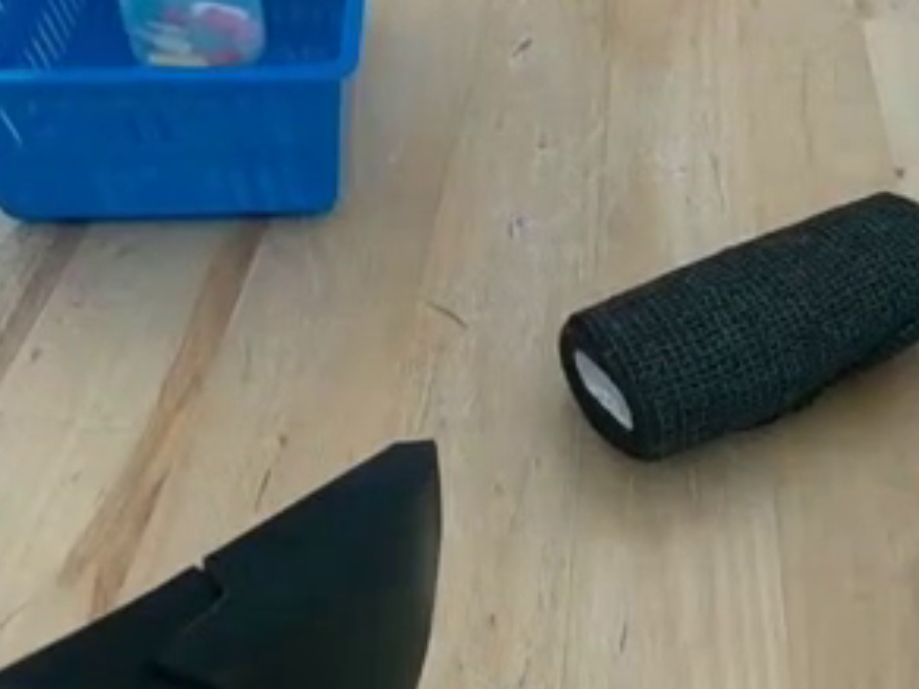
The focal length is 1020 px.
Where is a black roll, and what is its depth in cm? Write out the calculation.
Position in the image: (716, 347)
Edges: (740, 243), (805, 400)
Apparent size = sqrt((805 - 740)^2 + (400 - 243)^2) = 170 px
True size ≈ 4.2 cm
Distance = focal length * true size / apparent size = 1020 * 4.2 / 170 = 25.2 cm
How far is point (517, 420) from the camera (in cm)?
24.9
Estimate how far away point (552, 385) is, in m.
0.257
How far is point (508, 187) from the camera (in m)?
0.307
